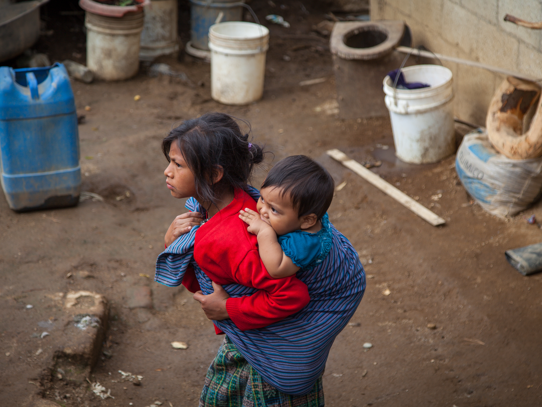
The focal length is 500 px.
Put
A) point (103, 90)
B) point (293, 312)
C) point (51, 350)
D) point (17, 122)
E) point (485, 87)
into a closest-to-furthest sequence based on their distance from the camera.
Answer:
1. point (293, 312)
2. point (51, 350)
3. point (17, 122)
4. point (485, 87)
5. point (103, 90)

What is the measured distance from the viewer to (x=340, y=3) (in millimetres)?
9872

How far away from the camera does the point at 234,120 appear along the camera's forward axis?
64.5 inches

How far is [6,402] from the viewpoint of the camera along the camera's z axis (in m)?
2.23

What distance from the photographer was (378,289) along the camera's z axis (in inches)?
133

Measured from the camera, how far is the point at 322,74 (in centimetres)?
746

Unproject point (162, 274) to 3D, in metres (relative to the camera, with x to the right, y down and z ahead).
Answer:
(-0.36, 0.24, 1.67)

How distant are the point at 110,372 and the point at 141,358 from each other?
0.64 feet

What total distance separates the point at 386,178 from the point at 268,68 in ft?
11.9

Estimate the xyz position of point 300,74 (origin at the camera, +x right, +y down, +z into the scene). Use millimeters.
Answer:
(445, -1930, 7485)

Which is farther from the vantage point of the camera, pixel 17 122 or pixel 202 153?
pixel 17 122

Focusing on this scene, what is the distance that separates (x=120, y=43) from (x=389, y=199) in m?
4.40

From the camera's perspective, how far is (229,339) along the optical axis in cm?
179

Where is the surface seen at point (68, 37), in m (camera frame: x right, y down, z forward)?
(-3.14, -2.56, 7.79)

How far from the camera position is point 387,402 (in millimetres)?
2508

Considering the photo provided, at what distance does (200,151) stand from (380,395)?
1762 millimetres

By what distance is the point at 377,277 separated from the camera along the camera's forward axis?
3.49 meters

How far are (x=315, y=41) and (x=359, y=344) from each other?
268 inches

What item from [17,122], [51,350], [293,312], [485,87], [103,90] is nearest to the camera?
[293,312]

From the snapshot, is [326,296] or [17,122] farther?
[17,122]

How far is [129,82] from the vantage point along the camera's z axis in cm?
702

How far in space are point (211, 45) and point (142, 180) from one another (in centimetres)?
237

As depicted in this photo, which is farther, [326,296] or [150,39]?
[150,39]
